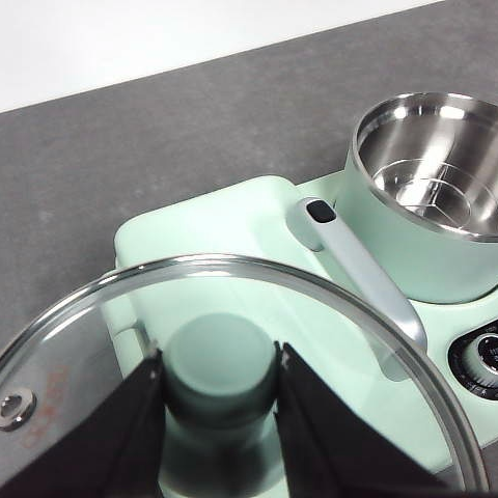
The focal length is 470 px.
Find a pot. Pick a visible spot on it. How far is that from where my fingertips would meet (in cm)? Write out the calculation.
Where the fingertips would meet: at (224, 362), depth ≈ 12.3 cm
Pot: at (442, 194), depth ≈ 41.6 cm
Forward = object depth − fingertip depth = 41.6 − 12.3 = 29.3 cm
Right of the fingertips ≈ 19.4 cm
Down from the fingertips ≈ -7.8 cm
Total distance = √(forward² + right² + down²) = √(29.3² + 19.4² + (-7.8)²) = 36.0 cm
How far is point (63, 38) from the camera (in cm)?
57.2
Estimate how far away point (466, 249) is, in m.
0.319
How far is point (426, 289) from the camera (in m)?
0.365
